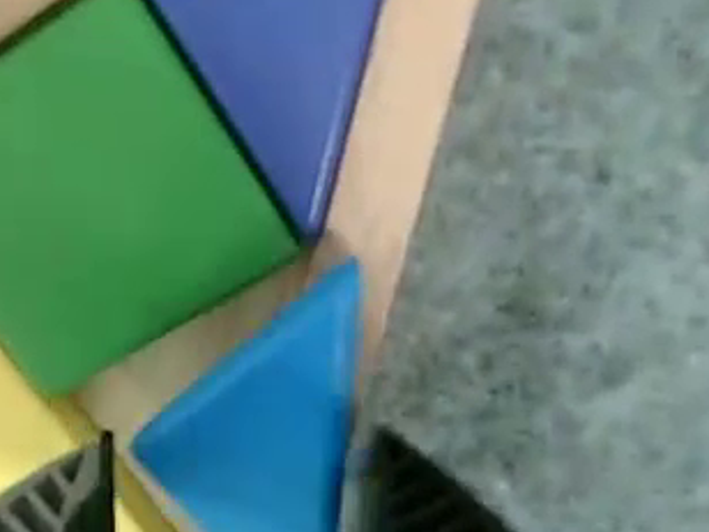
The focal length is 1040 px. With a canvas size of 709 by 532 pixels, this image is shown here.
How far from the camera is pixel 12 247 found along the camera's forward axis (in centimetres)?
11.3

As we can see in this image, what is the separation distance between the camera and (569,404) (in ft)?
0.449

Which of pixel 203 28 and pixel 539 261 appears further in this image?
pixel 539 261

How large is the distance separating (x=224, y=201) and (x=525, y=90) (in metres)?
0.037

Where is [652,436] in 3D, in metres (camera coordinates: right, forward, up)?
(0.038, 0.140, -0.022)

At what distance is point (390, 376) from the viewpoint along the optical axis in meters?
0.134

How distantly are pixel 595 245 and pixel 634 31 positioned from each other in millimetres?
25

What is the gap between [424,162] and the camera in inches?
4.57

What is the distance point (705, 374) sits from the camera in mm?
137

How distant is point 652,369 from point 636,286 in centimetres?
1.2

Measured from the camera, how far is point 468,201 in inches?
4.99

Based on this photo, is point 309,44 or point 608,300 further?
point 608,300

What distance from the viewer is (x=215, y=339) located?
12.7 cm

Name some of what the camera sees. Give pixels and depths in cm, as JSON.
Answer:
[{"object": "green square", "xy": [74, 176], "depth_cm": 11.1}, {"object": "light blue triangle", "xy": [263, 441], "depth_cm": 11.6}, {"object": "tray", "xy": [454, 49], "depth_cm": 11.2}]

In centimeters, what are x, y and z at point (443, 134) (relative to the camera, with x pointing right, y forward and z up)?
(1.0, 12.4, 1.5)

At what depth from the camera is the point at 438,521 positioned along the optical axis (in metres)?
0.107

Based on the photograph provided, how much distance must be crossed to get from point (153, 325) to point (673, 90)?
65mm
